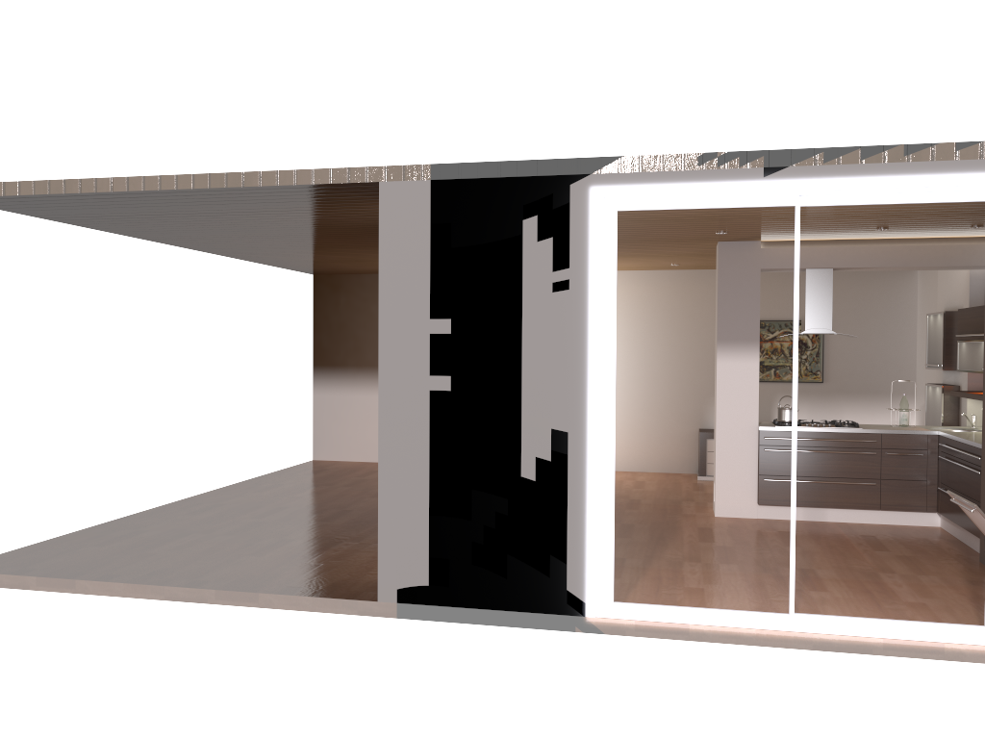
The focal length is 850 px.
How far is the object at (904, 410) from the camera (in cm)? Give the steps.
Edge pixels: (904, 393), (902, 426)
Actual span: about 32.2 cm
Span in pixels = sqrt((904 - 902)^2 + (426 - 393)^2) = 33 px
Depth = focal length * actual span / span in pixels = 850 * 32.2 / 33 = 829.4 cm
